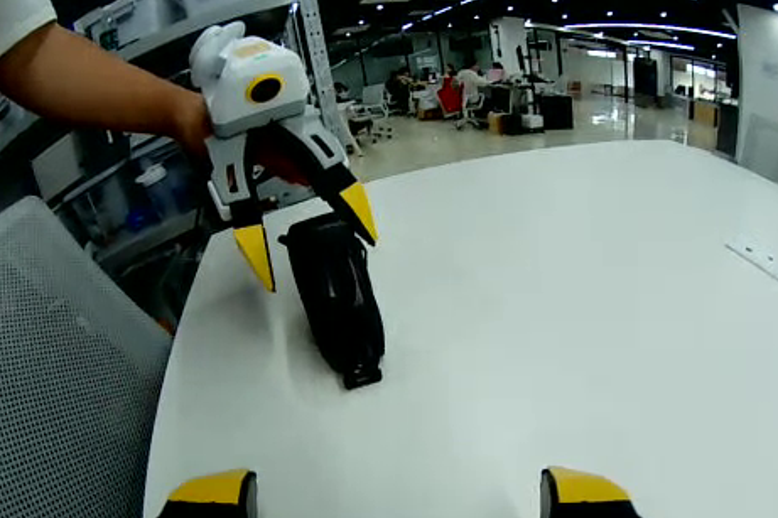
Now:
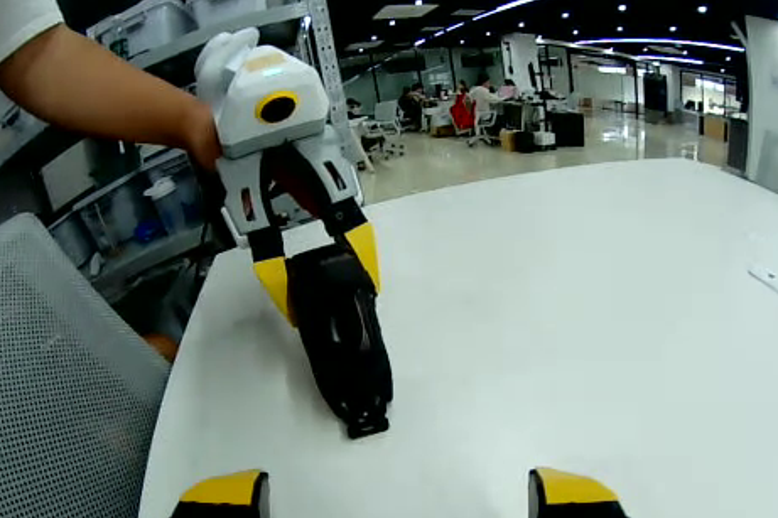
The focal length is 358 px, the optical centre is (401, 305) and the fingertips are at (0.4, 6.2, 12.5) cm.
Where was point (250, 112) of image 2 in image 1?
[241, 92]
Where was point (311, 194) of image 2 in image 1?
[299, 165]
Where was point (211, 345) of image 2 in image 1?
[210, 317]
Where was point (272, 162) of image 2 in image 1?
[258, 141]
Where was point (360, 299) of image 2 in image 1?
[353, 259]
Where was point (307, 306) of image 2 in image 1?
[304, 265]
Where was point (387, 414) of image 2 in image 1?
[380, 366]
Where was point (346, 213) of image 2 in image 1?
[337, 179]
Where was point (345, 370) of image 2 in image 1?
[340, 325]
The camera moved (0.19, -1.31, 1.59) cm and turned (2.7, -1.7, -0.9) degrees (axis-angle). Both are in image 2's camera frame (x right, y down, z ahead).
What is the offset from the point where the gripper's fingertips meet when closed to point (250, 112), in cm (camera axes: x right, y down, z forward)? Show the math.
In image 1: (241, 92)
Lens distortion: too large to triangulate
Estimated depth ≈ 17.7 cm
Right of the camera ≈ -9.0 cm
Down from the camera ≈ -11.5 cm
From the fingertips = (right, down, depth) − fingertips = (-9.0, -11.5, 17.7) − (0.4, 6.2, 12.5) = (-9.4, -17.7, 5.2) cm
If I closed now, would that point be between the fingertips? no
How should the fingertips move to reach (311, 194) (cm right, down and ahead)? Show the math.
In image 1: (299, 165)
Lens distortion: too large to triangulate
Estimated depth ≈ 24.8 cm
Right of the camera ≈ -6.6 cm
Down from the camera ≈ -8.1 cm
From the fingertips = (right, down, depth) − fingertips = (-6.6, -8.1, 24.8) − (0.4, 6.2, 12.5) = (-7.0, -14.3, 12.3) cm
If I closed now, would that point be between the fingertips? no
